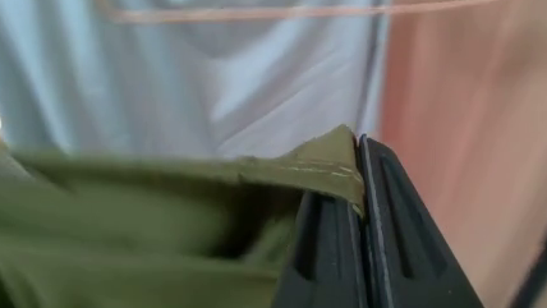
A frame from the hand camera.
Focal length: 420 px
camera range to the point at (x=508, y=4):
54.3cm
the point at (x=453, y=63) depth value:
61.9cm
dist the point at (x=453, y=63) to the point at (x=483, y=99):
7.5cm
